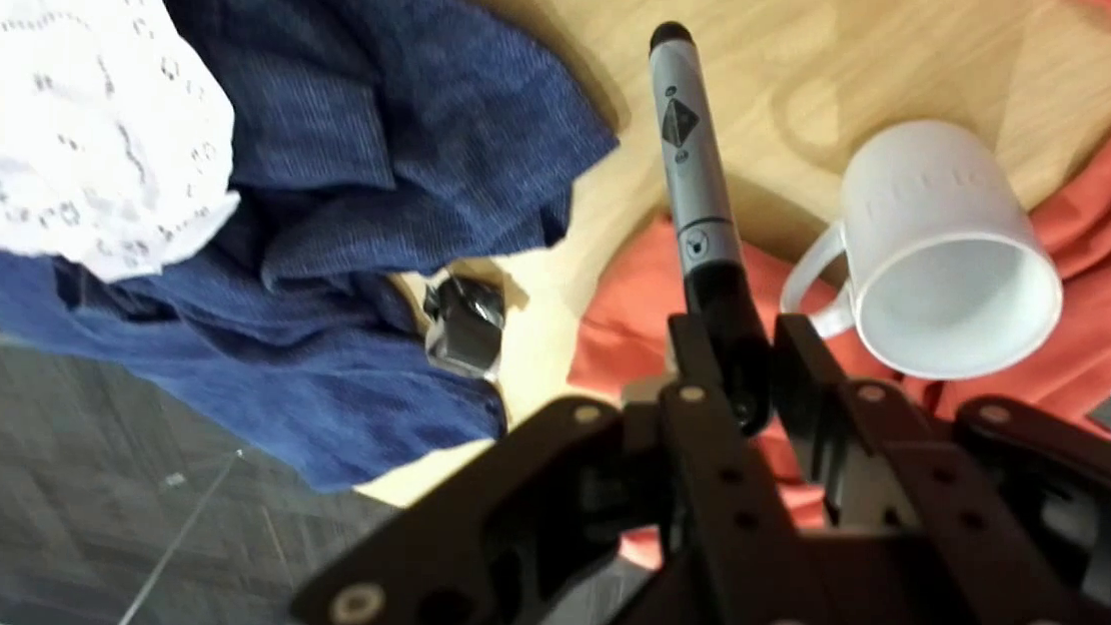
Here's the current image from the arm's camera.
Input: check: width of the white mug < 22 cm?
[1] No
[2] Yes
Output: 2
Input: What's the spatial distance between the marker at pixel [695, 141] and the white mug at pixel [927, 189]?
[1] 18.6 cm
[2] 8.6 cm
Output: 1
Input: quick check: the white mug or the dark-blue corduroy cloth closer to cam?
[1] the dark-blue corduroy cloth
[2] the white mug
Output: 2
